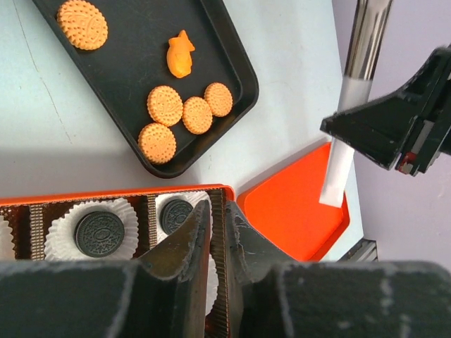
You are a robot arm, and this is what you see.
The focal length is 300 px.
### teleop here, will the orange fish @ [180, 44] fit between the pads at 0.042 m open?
yes

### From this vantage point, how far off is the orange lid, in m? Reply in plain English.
Looks like 0.581 m.

